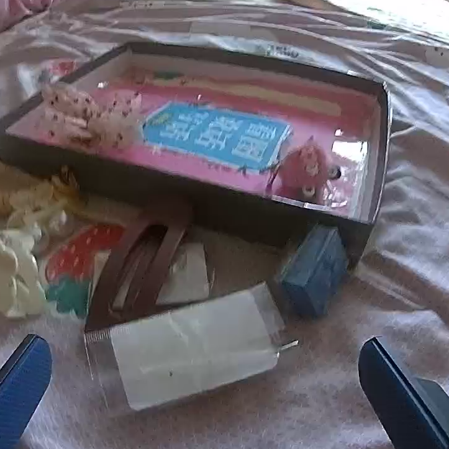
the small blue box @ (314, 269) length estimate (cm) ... 5.0
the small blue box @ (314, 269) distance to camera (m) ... 0.180
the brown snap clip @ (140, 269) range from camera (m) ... 0.191
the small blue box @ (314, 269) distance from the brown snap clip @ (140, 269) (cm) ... 8.6
